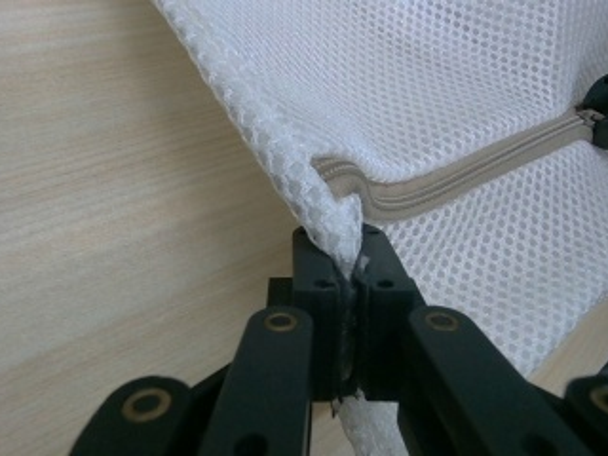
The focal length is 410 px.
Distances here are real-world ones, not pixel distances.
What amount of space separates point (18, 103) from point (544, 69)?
0.206 meters

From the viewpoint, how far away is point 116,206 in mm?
121

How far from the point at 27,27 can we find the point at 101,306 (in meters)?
0.091

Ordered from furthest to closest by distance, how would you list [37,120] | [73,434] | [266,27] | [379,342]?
[266,27]
[37,120]
[73,434]
[379,342]

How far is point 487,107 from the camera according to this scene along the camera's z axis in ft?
0.575

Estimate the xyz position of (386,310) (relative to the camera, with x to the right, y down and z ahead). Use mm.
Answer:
(15, 15, 75)

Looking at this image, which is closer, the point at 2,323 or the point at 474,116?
the point at 2,323

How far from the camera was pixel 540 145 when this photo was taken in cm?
17.5

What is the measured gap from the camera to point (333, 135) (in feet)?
0.438

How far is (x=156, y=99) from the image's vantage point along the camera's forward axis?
0.450 feet

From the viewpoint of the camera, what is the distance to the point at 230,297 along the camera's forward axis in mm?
126

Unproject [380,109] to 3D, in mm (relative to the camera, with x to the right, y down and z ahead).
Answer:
(30, -46, 161)

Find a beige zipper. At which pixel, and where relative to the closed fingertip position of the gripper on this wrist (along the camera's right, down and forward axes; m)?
[472,171], offset (0.055, -0.029, 0.043)

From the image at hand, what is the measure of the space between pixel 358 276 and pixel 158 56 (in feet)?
0.363

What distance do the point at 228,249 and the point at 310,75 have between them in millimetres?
73

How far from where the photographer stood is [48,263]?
0.358 ft

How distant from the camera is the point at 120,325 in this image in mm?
111

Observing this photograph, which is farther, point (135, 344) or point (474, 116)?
point (474, 116)
